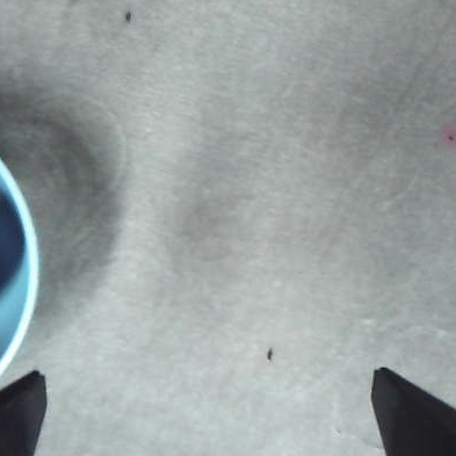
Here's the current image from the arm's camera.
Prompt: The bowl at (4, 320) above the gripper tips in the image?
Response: Yes.

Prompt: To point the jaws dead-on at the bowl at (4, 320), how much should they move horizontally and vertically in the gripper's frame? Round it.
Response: 8 centimeters to the left, 3 centimeters down.

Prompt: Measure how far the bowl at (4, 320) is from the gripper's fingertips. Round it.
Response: 12 centimeters.

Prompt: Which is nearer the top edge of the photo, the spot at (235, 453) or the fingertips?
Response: The fingertips.

